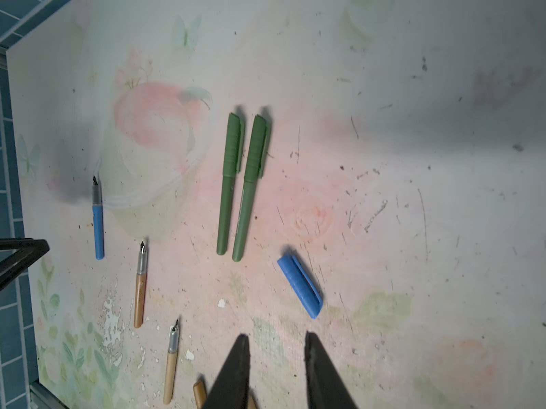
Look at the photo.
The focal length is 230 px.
Q: Let me know whether the surface at (x=378, y=339) is farther from the camera than 30 centimetres. Reply YES or NO.
A: NO
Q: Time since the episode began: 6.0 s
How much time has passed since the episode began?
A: 6.0 s
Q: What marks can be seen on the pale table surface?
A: scratches, specks and faded colour stains
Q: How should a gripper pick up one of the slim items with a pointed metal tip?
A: Grip it gently around the middle of its handle, keeping clear of the tip.
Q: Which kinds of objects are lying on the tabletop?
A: pens, a pen cap and wooden-handled tools
